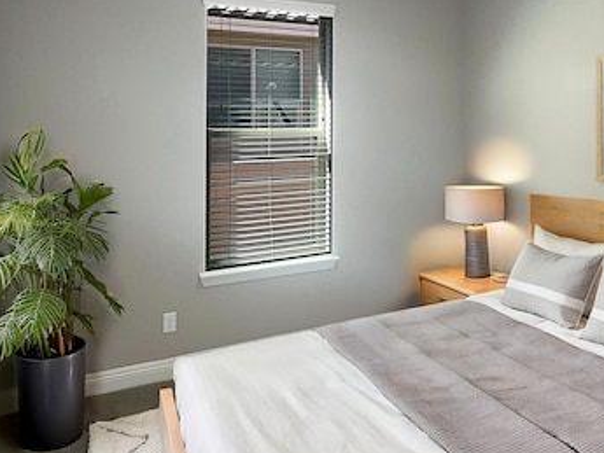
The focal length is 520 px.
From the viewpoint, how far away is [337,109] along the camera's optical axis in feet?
11.5

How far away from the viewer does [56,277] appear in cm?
250

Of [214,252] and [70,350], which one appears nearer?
[70,350]

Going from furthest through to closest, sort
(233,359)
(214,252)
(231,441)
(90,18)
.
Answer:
1. (214,252)
2. (90,18)
3. (233,359)
4. (231,441)

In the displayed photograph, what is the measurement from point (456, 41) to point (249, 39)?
167 cm

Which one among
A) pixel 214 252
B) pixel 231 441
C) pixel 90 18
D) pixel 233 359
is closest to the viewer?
pixel 231 441

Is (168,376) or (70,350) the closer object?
(70,350)

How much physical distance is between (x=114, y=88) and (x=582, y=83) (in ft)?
9.08

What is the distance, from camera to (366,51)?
139 inches

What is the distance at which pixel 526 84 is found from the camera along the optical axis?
3358 mm

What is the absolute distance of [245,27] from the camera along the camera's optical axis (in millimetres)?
3229

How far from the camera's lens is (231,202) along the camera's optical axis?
11.1 feet

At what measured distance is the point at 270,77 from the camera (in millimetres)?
3359

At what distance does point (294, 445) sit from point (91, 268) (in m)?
1.81

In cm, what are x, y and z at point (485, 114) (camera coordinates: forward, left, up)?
(372, -137, 84)

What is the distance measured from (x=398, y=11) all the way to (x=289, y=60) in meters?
0.93

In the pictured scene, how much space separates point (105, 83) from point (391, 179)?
2024 millimetres

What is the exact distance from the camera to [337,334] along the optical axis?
253cm

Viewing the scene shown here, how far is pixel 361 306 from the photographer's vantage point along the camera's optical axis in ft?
12.5

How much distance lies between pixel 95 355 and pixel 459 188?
250 cm

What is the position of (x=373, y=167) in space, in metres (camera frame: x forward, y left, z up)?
(3.69, -0.52, 0.44)

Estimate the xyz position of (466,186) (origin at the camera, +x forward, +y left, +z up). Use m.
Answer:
(3.65, -1.18, 0.30)

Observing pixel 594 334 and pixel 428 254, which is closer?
pixel 594 334
